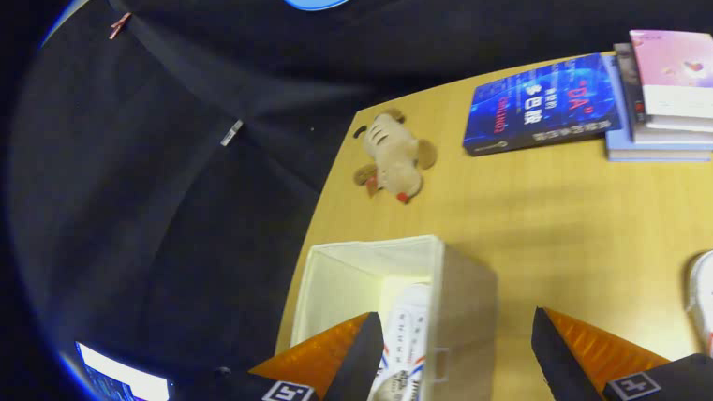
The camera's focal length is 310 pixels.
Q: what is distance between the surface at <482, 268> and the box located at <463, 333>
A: My estimate is 100 millimetres.
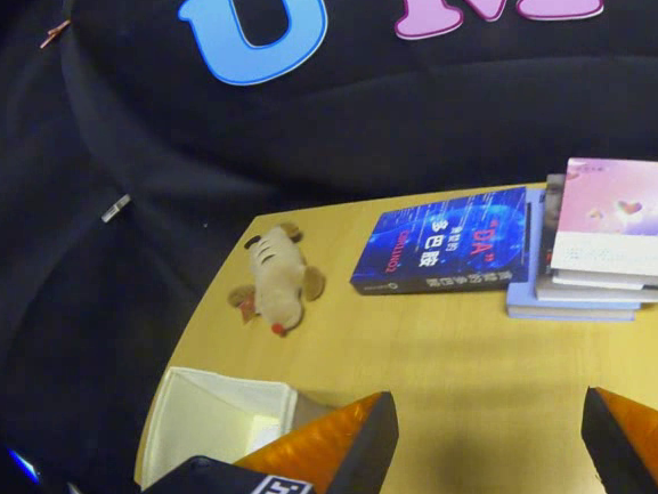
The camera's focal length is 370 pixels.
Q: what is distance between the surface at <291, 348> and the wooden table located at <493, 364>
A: My estimate is 322 millimetres.
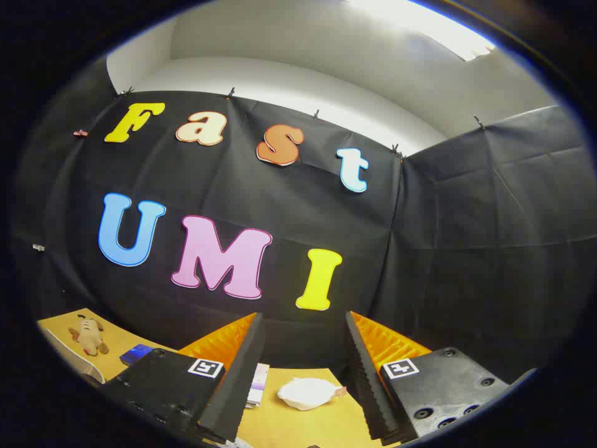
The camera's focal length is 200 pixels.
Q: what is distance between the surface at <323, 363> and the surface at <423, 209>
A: My estimate is 1064 millimetres.
